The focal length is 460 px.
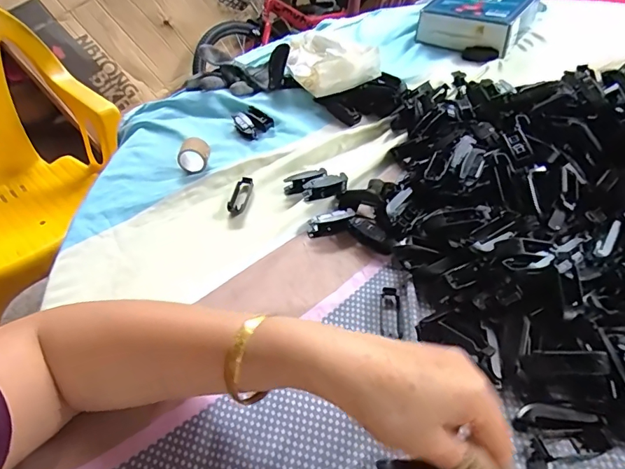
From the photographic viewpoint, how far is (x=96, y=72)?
196.6cm

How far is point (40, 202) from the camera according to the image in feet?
3.981

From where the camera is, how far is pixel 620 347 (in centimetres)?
33.7

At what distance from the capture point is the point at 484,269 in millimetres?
395

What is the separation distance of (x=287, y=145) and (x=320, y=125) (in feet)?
0.216

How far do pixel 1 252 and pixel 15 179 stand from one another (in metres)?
0.260

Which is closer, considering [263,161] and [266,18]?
[263,161]

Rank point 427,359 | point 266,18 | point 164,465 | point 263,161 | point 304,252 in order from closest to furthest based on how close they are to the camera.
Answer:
1. point 427,359
2. point 164,465
3. point 304,252
4. point 263,161
5. point 266,18

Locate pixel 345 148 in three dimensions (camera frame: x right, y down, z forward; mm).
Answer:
(39, -103, 558)

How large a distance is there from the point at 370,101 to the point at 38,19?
200.7 cm

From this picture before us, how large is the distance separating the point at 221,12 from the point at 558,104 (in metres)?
2.035

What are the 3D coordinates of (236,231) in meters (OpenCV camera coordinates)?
(-0.079, -0.003, 0.464)

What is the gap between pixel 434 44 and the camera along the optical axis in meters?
0.753

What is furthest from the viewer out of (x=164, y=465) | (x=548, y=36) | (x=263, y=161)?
(x=548, y=36)

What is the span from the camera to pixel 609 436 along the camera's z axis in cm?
32.2

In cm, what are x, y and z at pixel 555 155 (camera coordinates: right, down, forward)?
(23.7, -7.8, 47.2)

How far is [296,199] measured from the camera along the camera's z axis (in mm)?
490

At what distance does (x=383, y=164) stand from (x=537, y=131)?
0.526 feet

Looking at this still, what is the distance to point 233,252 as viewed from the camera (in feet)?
1.439

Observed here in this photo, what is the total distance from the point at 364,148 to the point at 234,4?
1.951 metres

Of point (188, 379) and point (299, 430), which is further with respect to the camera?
point (299, 430)

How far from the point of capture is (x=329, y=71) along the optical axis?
0.604m

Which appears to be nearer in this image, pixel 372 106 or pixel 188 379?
pixel 188 379
